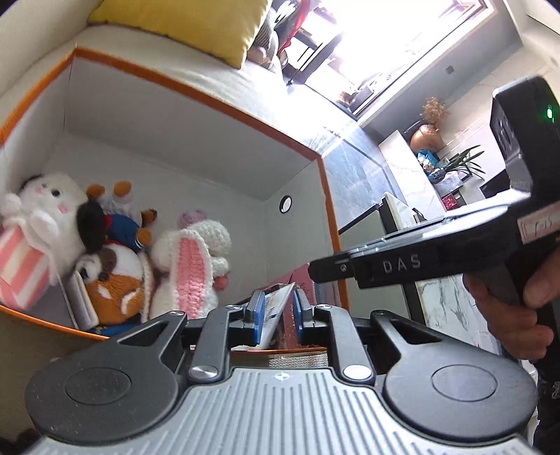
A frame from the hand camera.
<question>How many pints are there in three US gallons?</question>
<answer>There are 24 pints in three US gallons.</answer>
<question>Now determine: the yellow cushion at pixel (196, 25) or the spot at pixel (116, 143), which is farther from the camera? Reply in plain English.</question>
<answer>The yellow cushion at pixel (196, 25) is the farther one.</answer>
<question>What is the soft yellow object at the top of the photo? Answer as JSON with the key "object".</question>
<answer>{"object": "cushion"}</answer>
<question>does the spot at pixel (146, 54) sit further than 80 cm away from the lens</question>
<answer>no</answer>
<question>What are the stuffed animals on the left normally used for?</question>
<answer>They are normally used for children to play with and cuddle.</answer>
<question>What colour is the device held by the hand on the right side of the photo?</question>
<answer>Black</answer>
